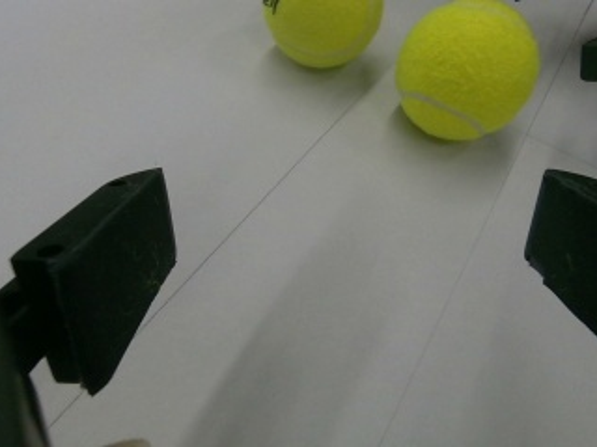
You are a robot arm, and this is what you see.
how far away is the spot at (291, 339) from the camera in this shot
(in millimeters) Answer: Around 152mm.
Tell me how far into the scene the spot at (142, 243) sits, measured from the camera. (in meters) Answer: About 0.085m from the camera.
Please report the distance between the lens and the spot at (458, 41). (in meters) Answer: It's about 0.169m away.
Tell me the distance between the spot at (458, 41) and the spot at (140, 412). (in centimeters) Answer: 18.8cm
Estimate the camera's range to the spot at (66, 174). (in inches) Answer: 7.4in from the camera.
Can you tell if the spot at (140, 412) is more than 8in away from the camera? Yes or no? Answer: No.
